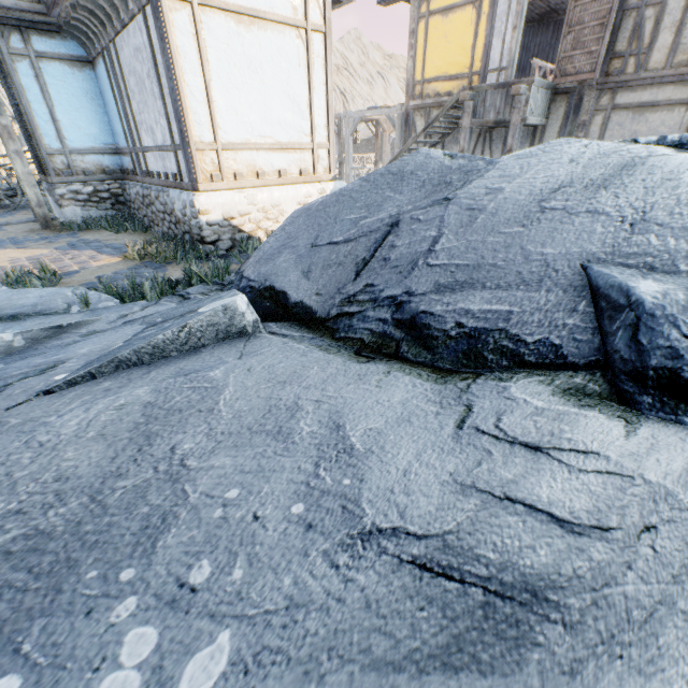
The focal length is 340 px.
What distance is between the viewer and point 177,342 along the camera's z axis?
247 centimetres

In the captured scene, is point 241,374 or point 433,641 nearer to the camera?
point 433,641

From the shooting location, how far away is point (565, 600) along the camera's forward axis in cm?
128

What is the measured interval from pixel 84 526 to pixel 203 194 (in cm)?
538

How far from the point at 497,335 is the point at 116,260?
6186mm

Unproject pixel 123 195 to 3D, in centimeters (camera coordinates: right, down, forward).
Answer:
(-573, -386, 892)

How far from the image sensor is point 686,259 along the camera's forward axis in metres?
2.21

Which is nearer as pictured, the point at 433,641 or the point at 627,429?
the point at 433,641

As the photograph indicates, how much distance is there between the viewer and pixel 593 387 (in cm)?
210

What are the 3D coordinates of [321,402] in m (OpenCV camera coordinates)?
(-0.14, 0.36, 2.14)

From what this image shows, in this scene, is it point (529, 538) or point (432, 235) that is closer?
point (529, 538)

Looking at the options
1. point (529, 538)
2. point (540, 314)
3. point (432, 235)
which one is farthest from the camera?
point (432, 235)

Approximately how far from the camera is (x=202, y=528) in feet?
4.97

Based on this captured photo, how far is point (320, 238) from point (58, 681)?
3.26m

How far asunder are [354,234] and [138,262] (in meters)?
4.28

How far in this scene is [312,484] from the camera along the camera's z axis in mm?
1687

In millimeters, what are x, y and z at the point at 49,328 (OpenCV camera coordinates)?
(-2522, -134, 2951)

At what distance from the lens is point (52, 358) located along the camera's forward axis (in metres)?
2.48

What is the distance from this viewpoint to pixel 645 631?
123cm

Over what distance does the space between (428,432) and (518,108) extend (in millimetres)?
10367

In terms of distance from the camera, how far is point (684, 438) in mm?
1844

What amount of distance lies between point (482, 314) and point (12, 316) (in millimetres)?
4309

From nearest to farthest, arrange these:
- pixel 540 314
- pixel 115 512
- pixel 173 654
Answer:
1. pixel 173 654
2. pixel 115 512
3. pixel 540 314
